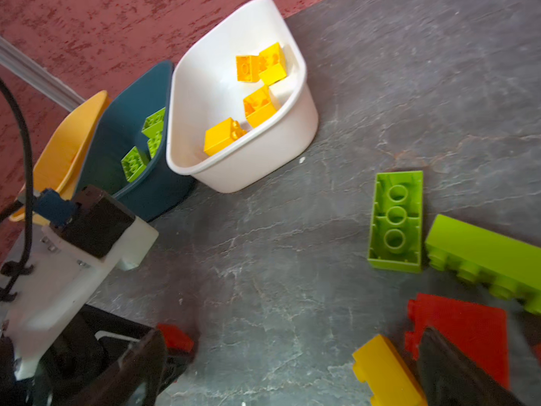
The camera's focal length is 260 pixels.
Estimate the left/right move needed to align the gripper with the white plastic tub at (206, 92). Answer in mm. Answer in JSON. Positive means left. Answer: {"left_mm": 119}
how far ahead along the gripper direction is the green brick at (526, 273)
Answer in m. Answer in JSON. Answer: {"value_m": 0.034}
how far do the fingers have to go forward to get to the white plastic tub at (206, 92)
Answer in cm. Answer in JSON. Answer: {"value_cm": 36.1}
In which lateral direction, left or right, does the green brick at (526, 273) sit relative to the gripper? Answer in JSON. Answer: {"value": "right"}
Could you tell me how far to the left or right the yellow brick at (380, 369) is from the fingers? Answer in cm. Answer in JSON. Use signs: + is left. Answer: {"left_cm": -5.0}
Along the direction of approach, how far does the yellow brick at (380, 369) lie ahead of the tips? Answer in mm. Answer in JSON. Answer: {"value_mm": 21}
